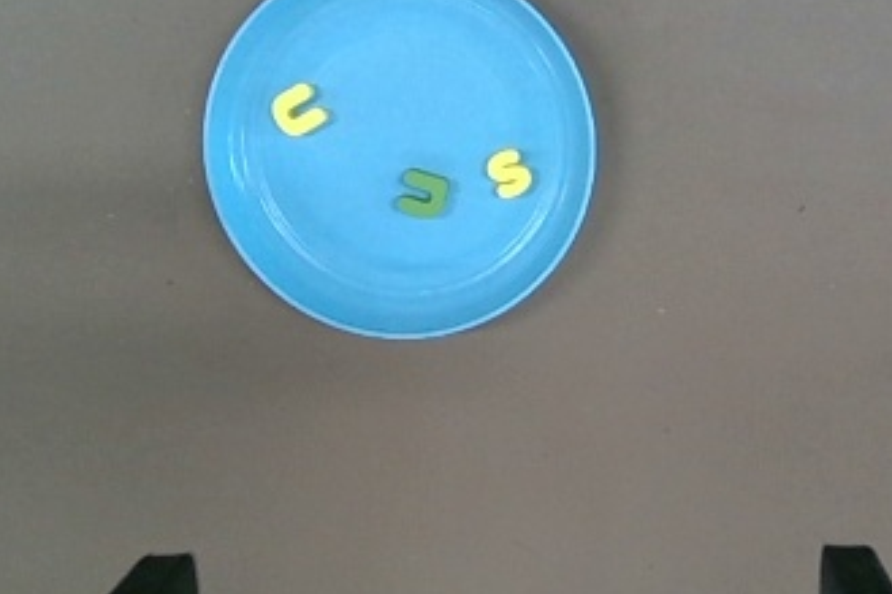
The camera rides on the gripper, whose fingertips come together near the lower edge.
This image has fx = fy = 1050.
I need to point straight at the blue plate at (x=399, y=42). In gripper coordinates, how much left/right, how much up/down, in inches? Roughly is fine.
3 inches to the left, 4 inches up
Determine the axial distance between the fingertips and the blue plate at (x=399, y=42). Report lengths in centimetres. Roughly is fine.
39 centimetres
